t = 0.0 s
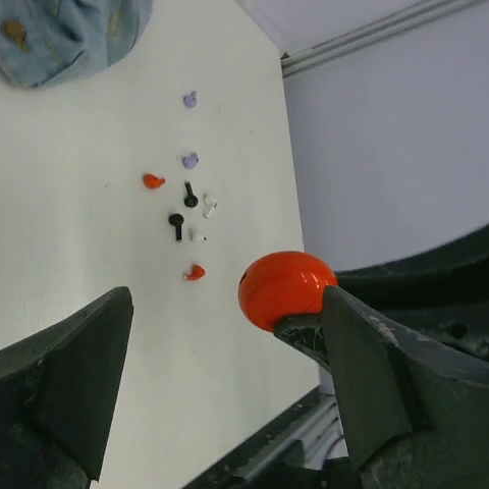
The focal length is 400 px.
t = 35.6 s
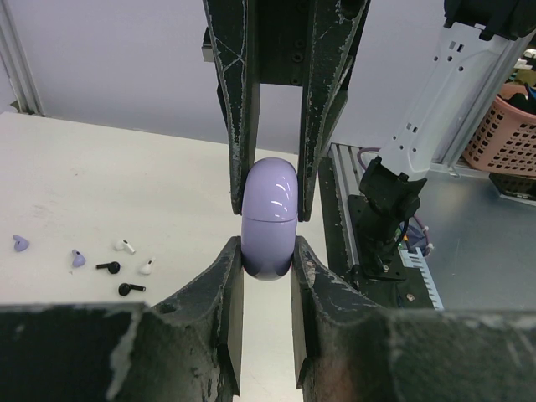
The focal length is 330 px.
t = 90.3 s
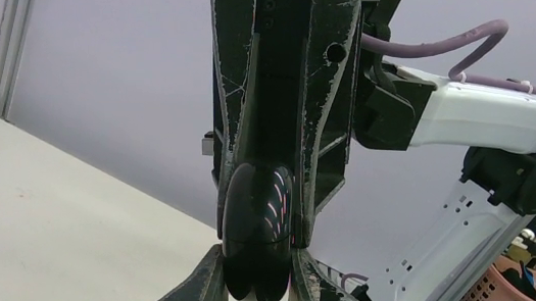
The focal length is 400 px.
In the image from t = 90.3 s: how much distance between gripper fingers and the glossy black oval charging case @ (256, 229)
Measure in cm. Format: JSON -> {"estimate_cm": 2.6}
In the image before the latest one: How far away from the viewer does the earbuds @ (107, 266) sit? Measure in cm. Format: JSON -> {"estimate_cm": 44.6}
